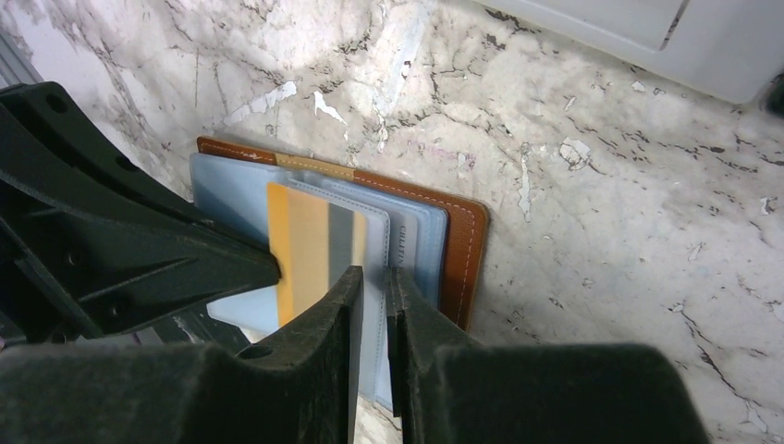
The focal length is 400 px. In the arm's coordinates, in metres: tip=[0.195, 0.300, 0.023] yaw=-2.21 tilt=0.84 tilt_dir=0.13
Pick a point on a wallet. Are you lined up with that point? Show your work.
Wallet: at (466, 212)
Going straight down, the gripper lands at: (383, 270)
Offset right in the picture: about 0.030 m
Offset up in the picture: about 0.026 m
Picture right, in the arm's axes = (cos(yaw), sin(yaw)) = (cos(-2.21), sin(-2.21)) = (-0.597, -0.803)
Picture up, in the arm's axes = (-sin(yaw), cos(yaw)) = (0.803, -0.597)
Move = offset right * picture right + offset up * picture up = 0.030 * (-0.597, -0.803) + 0.026 * (0.803, -0.597) = (0.003, -0.040) m
New position = tip + move = (0.195, 0.300) + (0.003, -0.040) = (0.198, 0.260) m
Length of the move = sqrt(0.003^2 + (-0.040)^2) = 0.040 m
Lined up (within 0.02 m)? 0.040 >= 0.02, so no
